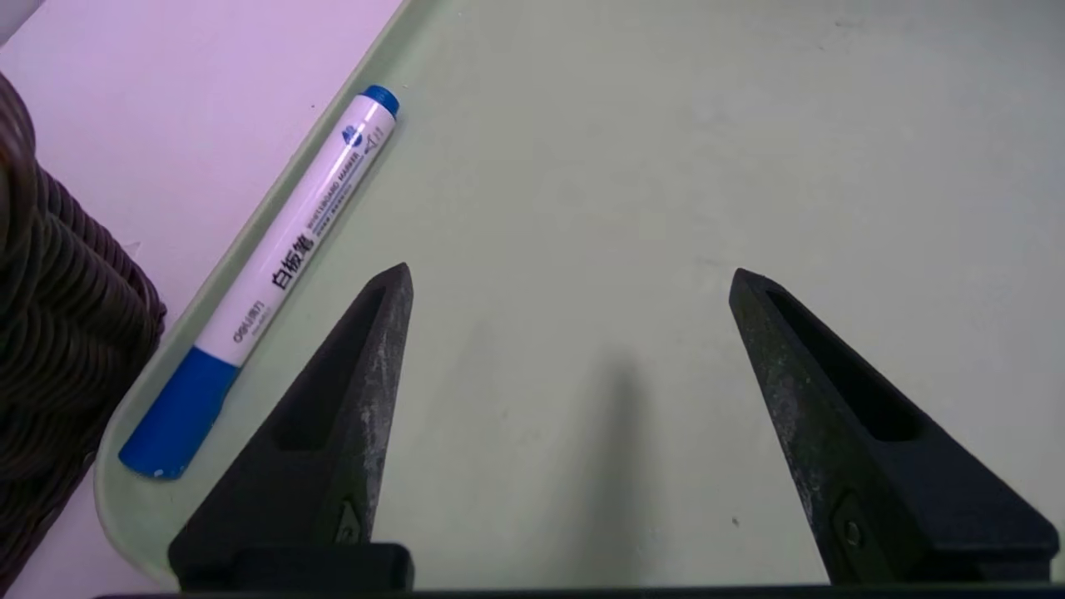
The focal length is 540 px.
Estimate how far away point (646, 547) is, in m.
0.153
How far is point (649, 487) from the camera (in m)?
0.157
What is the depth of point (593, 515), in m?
0.156
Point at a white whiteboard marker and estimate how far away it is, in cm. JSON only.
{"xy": [284, 266], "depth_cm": 17.7}
